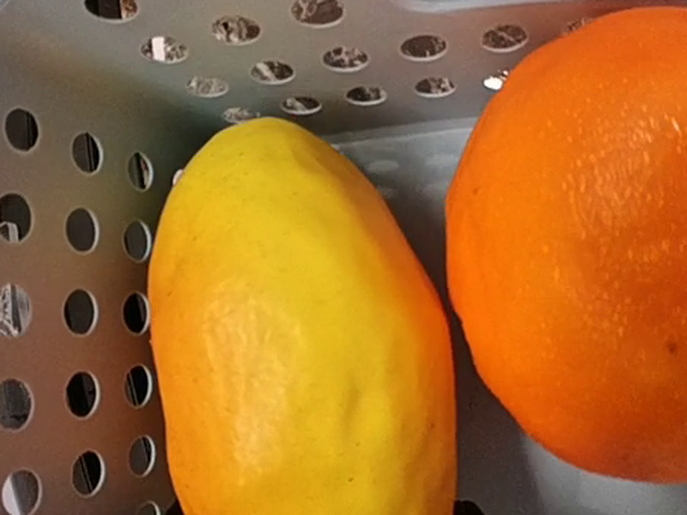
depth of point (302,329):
6.6cm
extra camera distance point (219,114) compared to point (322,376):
4.5cm
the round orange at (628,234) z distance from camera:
5.3cm
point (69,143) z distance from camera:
8.2cm
